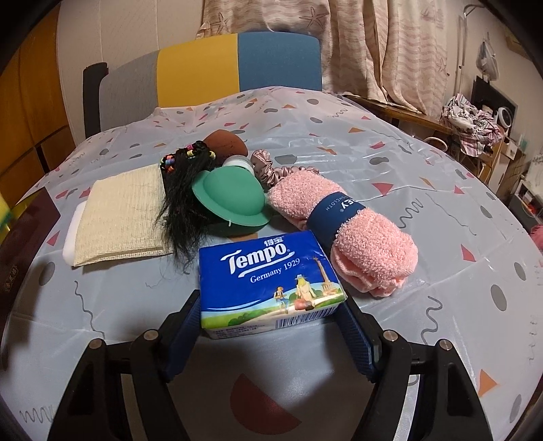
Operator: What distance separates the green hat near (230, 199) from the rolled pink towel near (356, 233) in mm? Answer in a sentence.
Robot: The estimated distance from the rolled pink towel near (356, 233) to the green hat near (230, 199) is 92mm.
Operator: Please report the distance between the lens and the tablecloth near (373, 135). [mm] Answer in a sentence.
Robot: The tablecloth near (373, 135) appears at a camera distance of 334mm.
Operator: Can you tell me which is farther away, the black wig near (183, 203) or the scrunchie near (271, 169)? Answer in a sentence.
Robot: Of the black wig near (183, 203) and the scrunchie near (271, 169), the more distant from the viewpoint is the scrunchie.
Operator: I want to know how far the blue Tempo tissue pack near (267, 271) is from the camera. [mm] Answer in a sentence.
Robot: From the viewpoint of this photo, the blue Tempo tissue pack near (267, 271) is 106mm away.
